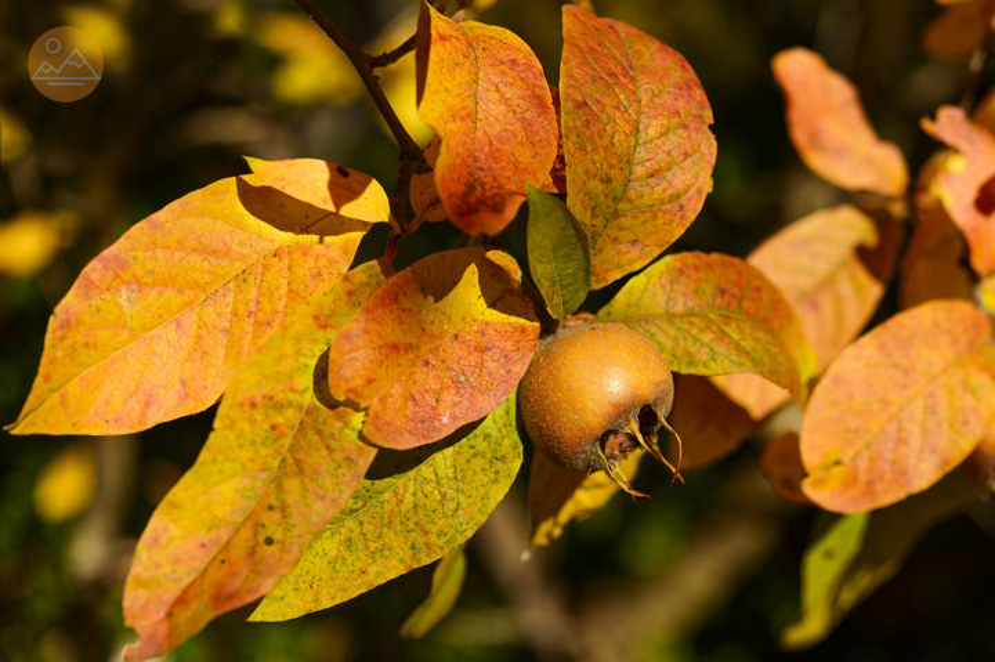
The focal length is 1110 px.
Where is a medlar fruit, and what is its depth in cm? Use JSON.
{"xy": [597, 398], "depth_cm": 22.8}
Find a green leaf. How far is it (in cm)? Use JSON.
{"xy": [404, 516], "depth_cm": 23.4}
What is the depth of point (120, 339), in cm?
22.7
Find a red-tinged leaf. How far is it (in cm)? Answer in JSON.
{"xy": [187, 300], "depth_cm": 23.1}
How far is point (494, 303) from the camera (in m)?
0.230
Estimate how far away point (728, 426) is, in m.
0.297
